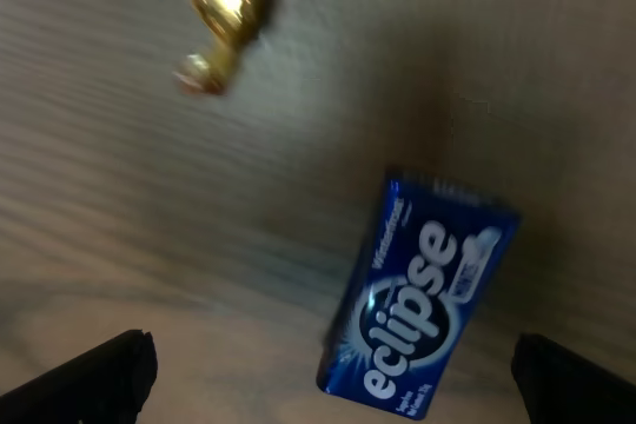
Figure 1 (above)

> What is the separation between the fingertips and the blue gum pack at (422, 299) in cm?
about 4.2 cm
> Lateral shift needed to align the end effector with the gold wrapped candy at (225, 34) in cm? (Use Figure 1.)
4.7 cm to the left
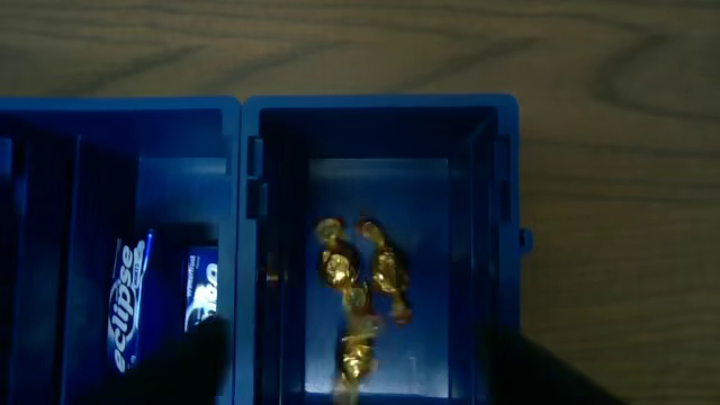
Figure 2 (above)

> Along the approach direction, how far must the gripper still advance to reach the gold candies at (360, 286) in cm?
about 8.0 cm
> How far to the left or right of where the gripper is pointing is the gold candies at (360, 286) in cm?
0.5 cm to the left
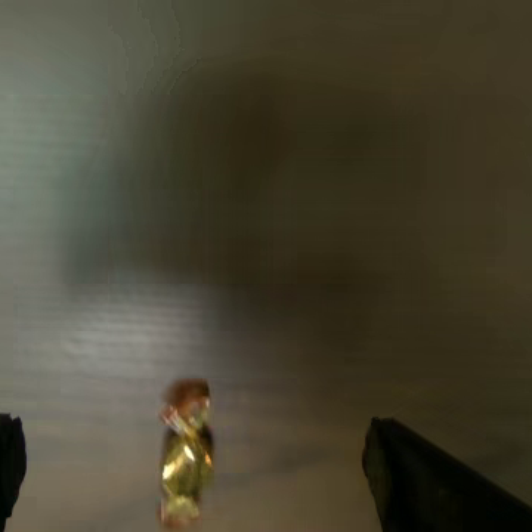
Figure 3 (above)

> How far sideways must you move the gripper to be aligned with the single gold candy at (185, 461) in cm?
1.5 cm to the left
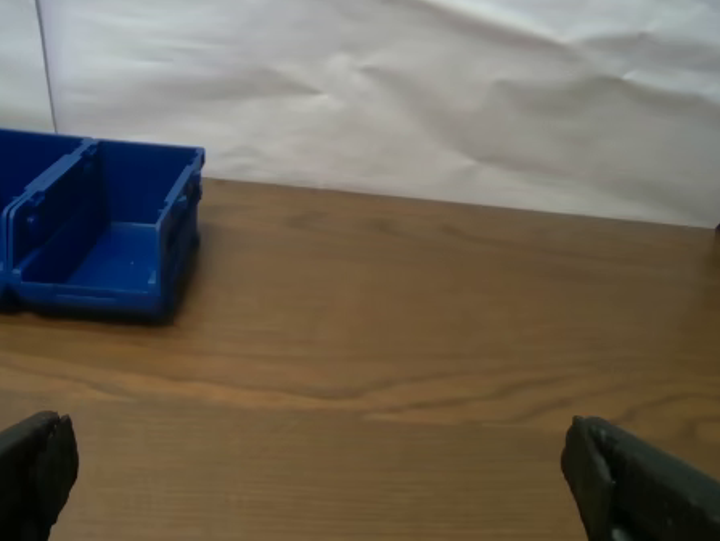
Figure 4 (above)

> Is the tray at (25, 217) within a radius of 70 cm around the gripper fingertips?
yes
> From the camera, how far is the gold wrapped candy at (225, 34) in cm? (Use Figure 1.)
about 13.8 cm
